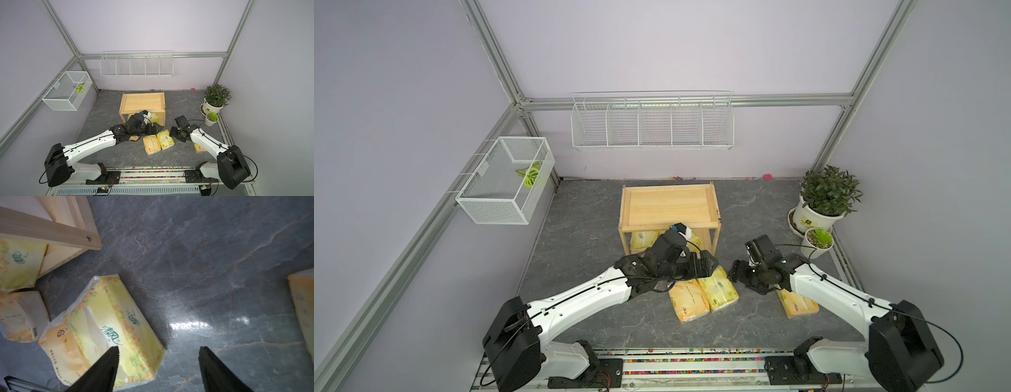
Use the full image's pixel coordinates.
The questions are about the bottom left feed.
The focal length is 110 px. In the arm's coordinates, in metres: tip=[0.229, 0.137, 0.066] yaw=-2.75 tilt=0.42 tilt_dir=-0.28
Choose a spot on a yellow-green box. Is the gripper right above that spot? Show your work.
Yellow-green box: pixel (110, 328)
Where the gripper would land: (172, 323)
Gap right in the image ≈ -0.066 m
Gap up in the image ≈ 0.001 m
Image right, in the arm's axes = (cos(yaw), sin(yaw)) = (cos(-2.75), sin(-2.75)) = (-0.924, -0.382)
Image up, in the arm's axes = (-sin(yaw), cos(yaw)) = (0.382, -0.924)
Move = gap right · image right + gap up · image up = -0.066 · (-0.924, -0.382) + 0.001 · (0.382, -0.924) = (0.061, 0.024) m
Target = tip + move = (0.229, 0.137) + (0.061, 0.024) = (0.290, 0.161) m
Distance to move = √(0.061² + 0.024²) = 0.066 m
Lined up (within 0.02 m)? 0.066 ≥ 0.02, so no
